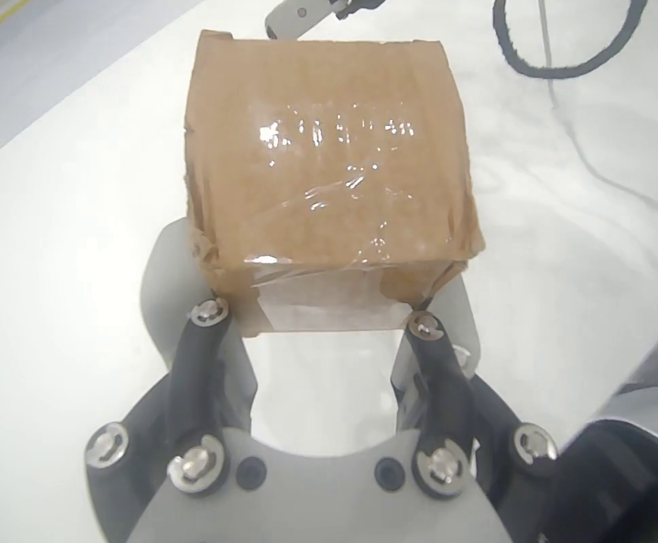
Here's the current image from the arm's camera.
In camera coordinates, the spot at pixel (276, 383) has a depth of 24.6 centimetres.
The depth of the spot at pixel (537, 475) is 6.9 centimetres.
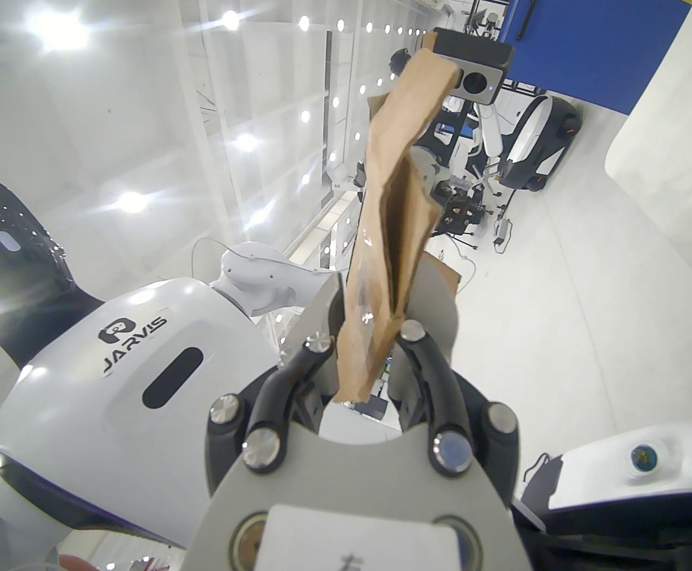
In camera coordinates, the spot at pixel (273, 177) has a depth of 527.4 centimetres.
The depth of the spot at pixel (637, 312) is 100.1 centimetres.
